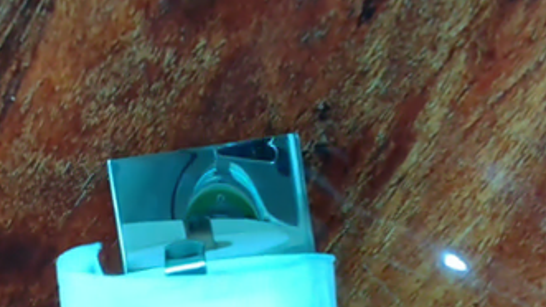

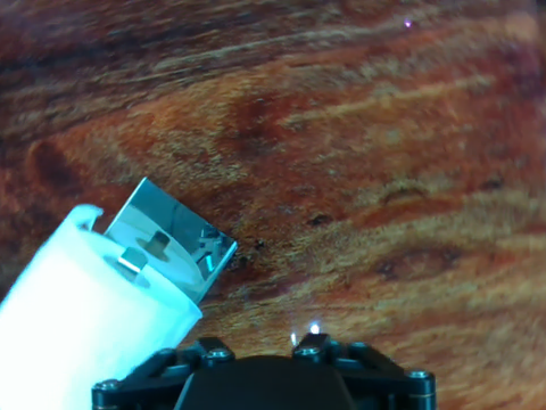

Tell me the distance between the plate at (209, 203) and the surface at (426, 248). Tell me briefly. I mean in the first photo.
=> Around 11.2 cm, point to point.
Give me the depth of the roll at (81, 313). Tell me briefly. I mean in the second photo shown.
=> Looks like 32.4 cm.
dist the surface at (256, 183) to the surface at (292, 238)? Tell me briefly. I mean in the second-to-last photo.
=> Just about 3.3 cm.
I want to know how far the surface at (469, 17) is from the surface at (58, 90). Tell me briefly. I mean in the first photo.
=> My estimate is 20.9 cm.
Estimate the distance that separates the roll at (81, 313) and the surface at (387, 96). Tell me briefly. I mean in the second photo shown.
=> It's about 29.5 cm.
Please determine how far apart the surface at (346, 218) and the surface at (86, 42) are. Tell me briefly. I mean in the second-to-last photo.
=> Best guess: 16.2 cm.
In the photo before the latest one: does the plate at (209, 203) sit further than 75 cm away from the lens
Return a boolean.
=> False
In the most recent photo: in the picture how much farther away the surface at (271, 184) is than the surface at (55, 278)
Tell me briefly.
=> The surface at (271, 184) is farther by 11.2 cm.
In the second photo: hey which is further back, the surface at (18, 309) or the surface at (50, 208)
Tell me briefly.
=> That's the surface at (50, 208).
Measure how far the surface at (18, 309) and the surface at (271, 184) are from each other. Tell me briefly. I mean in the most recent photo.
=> Just about 21.4 cm.
